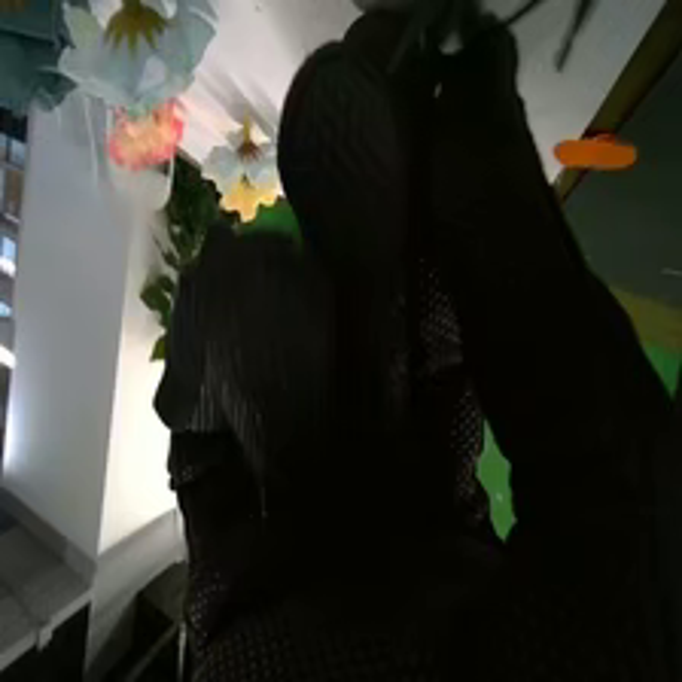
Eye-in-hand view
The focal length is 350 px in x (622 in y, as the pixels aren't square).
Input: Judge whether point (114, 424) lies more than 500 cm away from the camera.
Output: No.
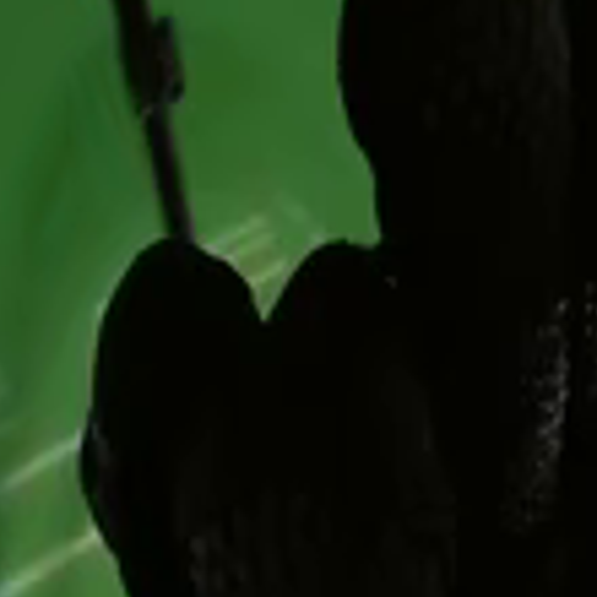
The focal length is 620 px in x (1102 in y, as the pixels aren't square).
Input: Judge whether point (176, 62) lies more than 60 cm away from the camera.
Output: No.
